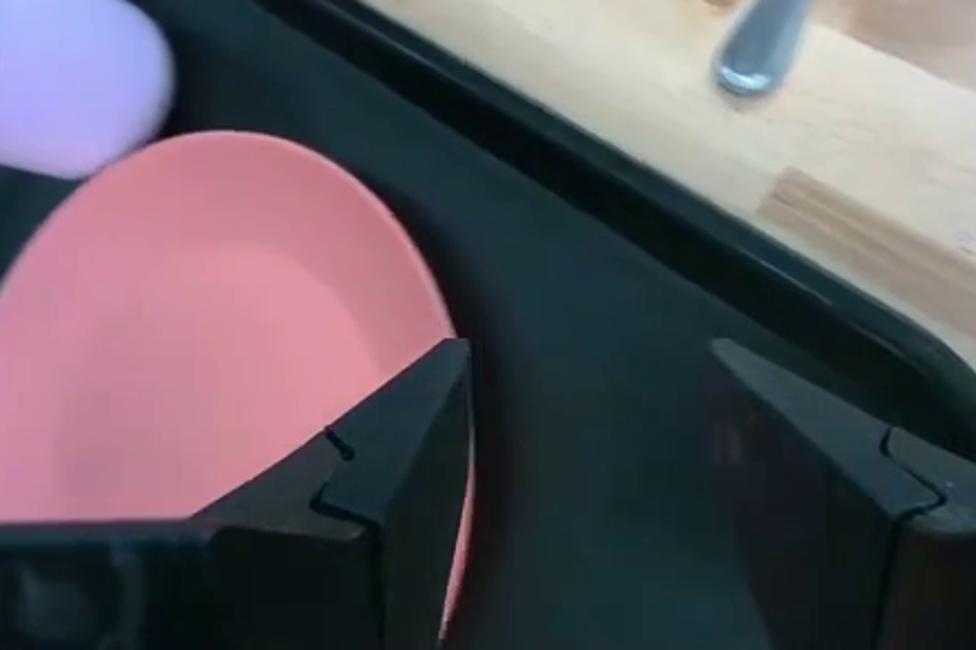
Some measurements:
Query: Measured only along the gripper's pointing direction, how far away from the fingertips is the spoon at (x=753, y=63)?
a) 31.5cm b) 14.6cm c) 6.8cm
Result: b
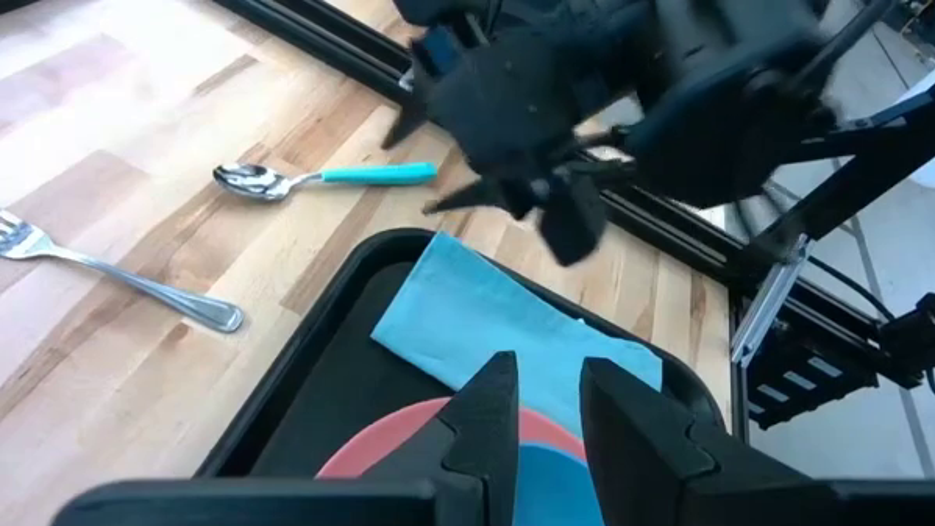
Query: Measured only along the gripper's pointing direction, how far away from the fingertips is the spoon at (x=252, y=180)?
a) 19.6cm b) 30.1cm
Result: b
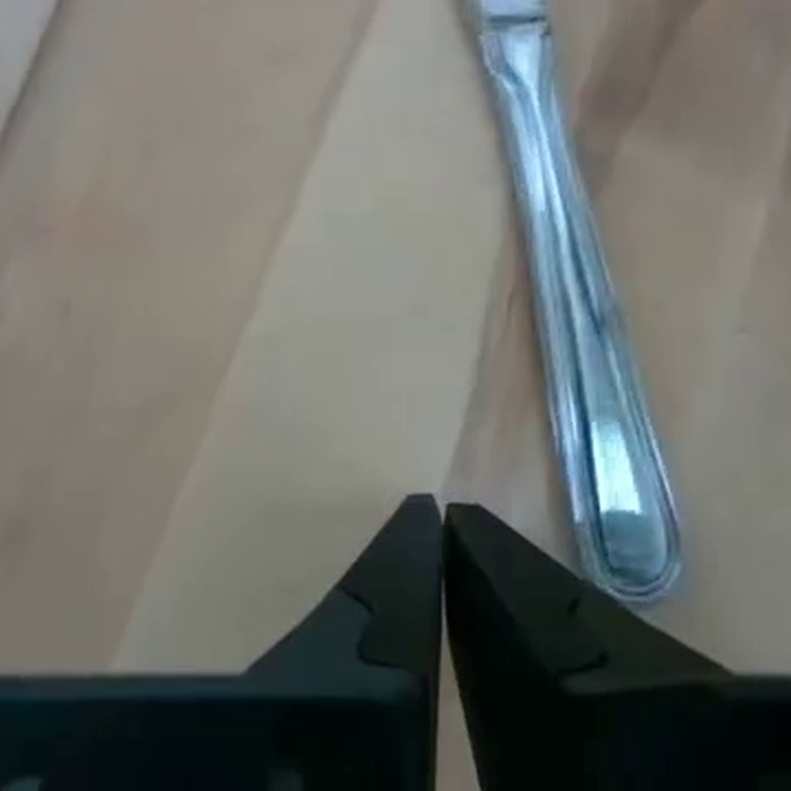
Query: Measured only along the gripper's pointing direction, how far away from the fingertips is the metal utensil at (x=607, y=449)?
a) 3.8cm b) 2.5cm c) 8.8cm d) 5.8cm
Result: b
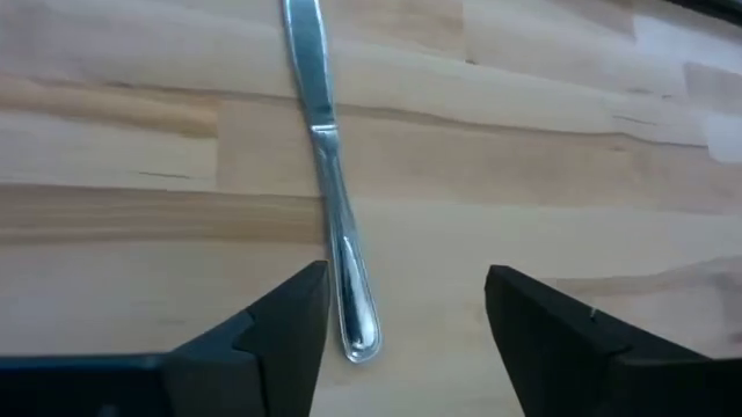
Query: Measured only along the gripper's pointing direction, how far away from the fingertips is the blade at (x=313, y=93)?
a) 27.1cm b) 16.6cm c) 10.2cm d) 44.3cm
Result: c
